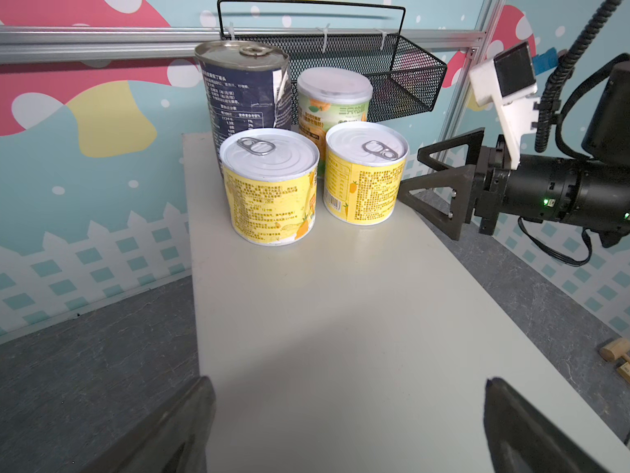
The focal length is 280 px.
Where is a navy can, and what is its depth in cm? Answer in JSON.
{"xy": [245, 67], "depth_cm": 20.9}
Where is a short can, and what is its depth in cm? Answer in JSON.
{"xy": [335, 91], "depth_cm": 25.2}
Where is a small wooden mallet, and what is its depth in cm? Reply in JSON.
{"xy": [616, 349], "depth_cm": 58.9}
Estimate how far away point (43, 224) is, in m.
0.453
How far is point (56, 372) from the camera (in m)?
0.459
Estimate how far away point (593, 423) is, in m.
0.162
